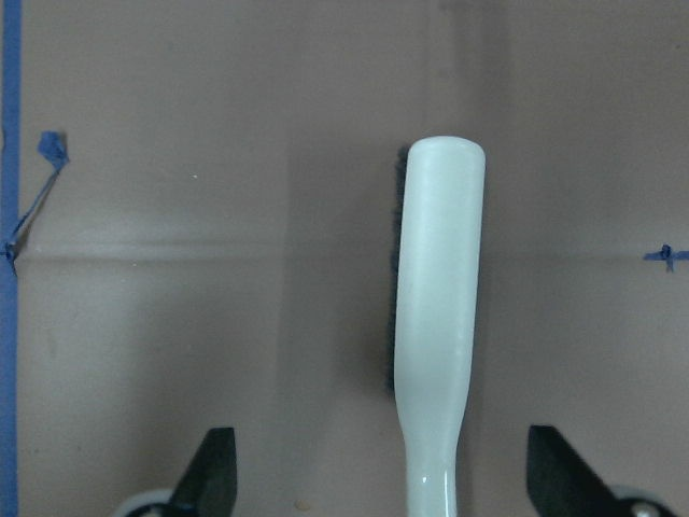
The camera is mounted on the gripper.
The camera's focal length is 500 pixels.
The spot at pixel [638, 191] is at a depth of 0.307 m.
The spot at pixel [353, 18] is at a depth of 0.294 m.
The spot at pixel [356, 444] is at a depth of 0.294 m.
The spot at pixel [295, 107] is at a depth of 0.291 m.
The spot at pixel [655, 350] is at a depth of 0.308 m.
